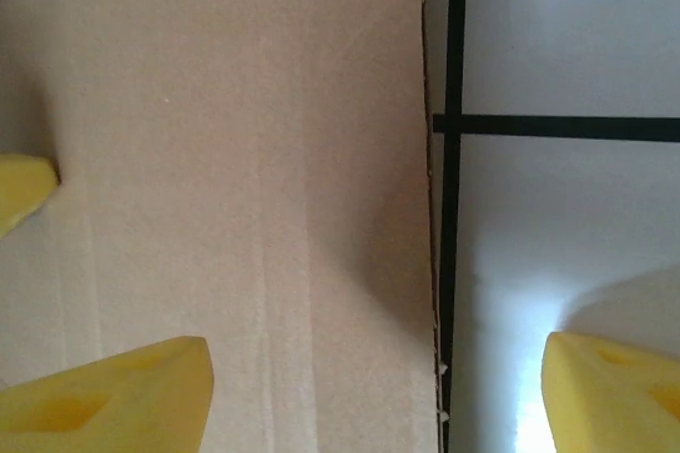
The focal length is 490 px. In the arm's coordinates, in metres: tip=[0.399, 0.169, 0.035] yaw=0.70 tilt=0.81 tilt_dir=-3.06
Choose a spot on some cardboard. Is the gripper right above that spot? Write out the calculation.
Cardboard: pixel (205, 41)
Spot straight below the gripper: (442, 328)
Error right in the image: about -0.086 m
Error up in the image: about 0.078 m
Image right, in the arm's axes = (cos(yaw), sin(yaw)) = (cos(0.70), sin(0.70)) = (0.765, 0.644)
Image up, in the arm's axes = (-sin(yaw), cos(yaw)) = (-0.644, 0.765)
Move = error right * image right + error up * image up = -0.086 * (0.765, 0.644) + 0.078 * (-0.644, 0.765) = (-0.116, 0.004) m
Goal = tip + move = (0.399, 0.169) + (-0.116, 0.004) = (0.283, 0.173) m
Distance to move = sqrt((-0.116)^2 + 0.004^2) = 0.116 m
Lined up (within 0.02 m)? 0.116 >= 0.02, so no
